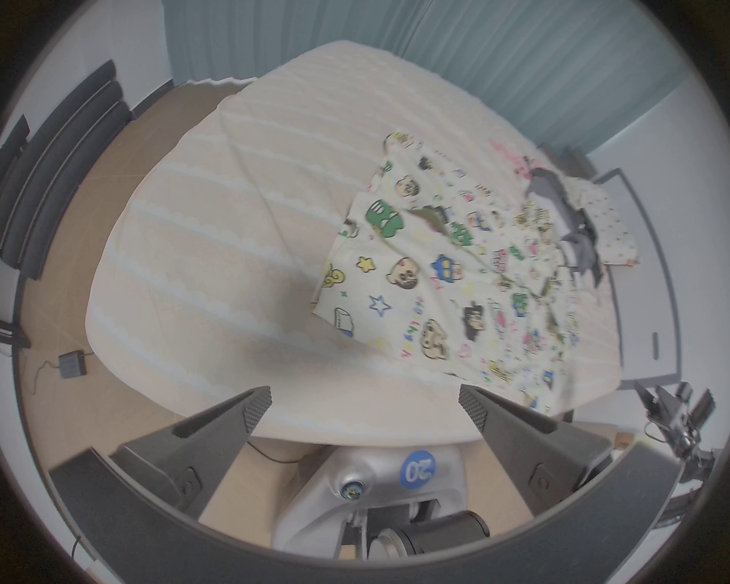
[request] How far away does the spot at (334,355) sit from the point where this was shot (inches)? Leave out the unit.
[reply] 7.7
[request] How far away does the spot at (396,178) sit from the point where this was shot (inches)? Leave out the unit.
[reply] 11.6
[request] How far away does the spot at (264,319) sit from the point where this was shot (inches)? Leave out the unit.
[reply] 7.3
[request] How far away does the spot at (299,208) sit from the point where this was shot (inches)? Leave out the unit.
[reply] 9.1
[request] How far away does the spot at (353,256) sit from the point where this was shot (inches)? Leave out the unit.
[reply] 9.1
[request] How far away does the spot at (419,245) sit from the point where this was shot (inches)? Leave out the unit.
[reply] 10.0
